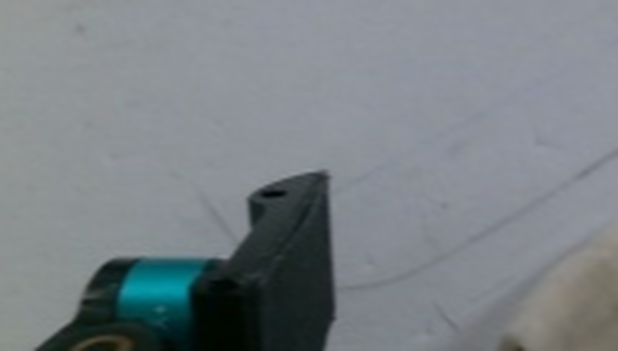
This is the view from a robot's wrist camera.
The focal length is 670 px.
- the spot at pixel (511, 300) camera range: 122 mm
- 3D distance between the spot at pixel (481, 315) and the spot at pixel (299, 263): 53 mm
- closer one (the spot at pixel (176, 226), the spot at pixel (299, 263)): the spot at pixel (299, 263)
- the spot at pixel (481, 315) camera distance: 120 mm
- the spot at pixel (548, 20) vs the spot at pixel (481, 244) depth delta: 37 mm
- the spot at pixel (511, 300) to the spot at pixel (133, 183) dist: 79 mm
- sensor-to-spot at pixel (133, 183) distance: 143 mm
